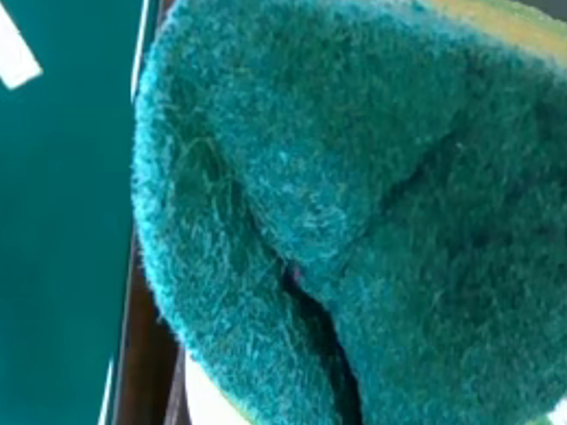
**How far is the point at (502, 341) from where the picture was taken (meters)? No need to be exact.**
0.07 meters

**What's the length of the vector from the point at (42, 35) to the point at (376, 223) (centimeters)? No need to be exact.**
21 centimeters

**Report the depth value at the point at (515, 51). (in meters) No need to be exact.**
0.06 meters

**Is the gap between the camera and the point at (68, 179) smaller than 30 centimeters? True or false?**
true

